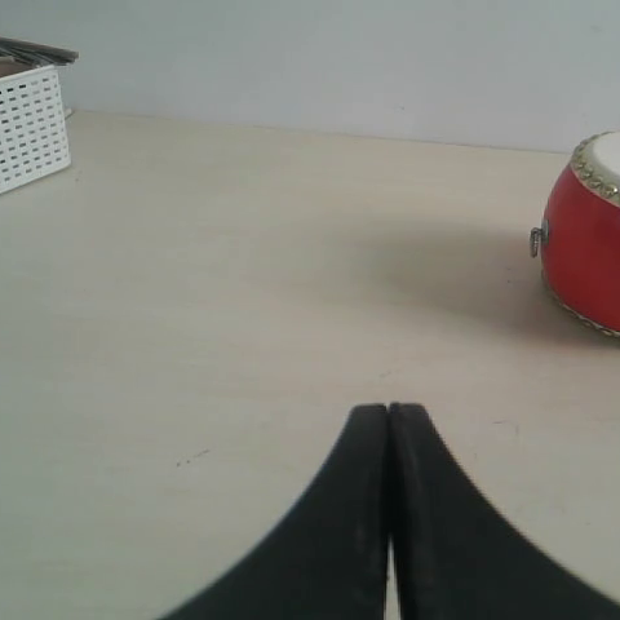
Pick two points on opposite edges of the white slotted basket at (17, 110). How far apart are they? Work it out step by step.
Actual size ≈ 8.9 cm
Edges: (6, 76), (21, 185)
Size in the image = √((21 − 6)² + (185 − 76)²) = 110 px
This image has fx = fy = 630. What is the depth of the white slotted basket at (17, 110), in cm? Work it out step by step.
Depth = focal length × actual size ÷ size in the image = 630 × 8.9 ÷ 110 = 51.0 cm
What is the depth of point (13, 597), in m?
0.261
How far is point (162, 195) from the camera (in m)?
0.541
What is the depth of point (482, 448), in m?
0.338
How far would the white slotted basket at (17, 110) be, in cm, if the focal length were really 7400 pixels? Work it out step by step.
Depth = focal length × actual size ÷ size in the image = 7400 × 8.9 ÷ 110 = 598.7 cm
